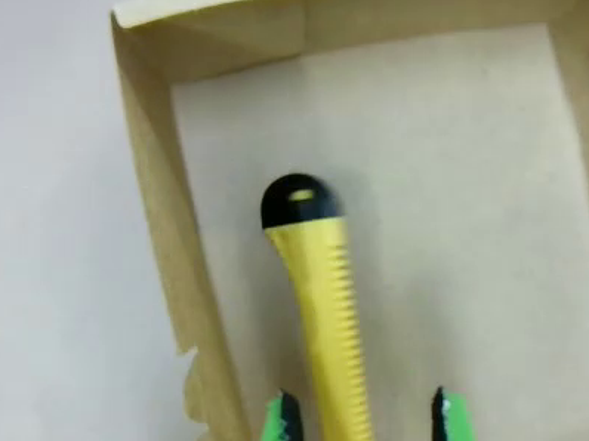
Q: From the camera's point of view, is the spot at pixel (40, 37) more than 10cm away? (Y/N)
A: Y
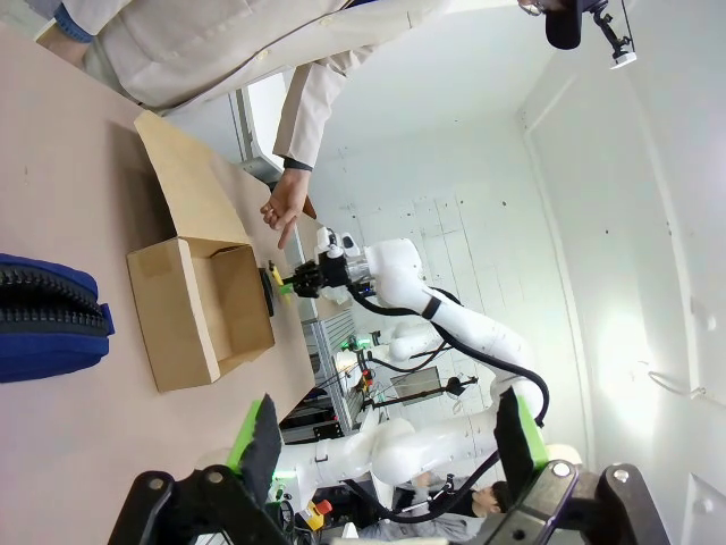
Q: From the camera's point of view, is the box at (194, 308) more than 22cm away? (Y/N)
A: Y
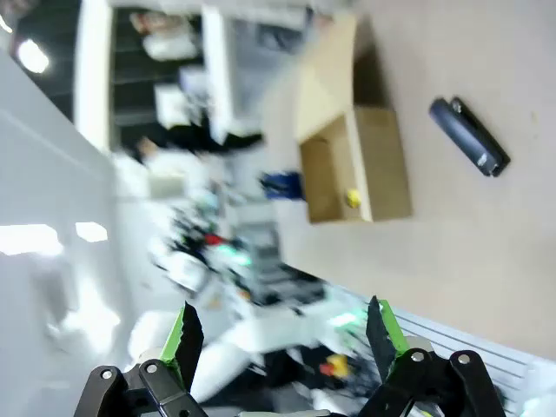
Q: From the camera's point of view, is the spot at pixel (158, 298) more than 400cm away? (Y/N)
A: Y
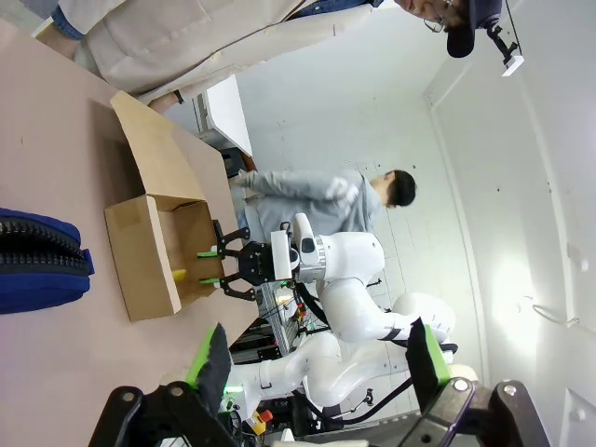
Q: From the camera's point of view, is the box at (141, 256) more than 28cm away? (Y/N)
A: Y
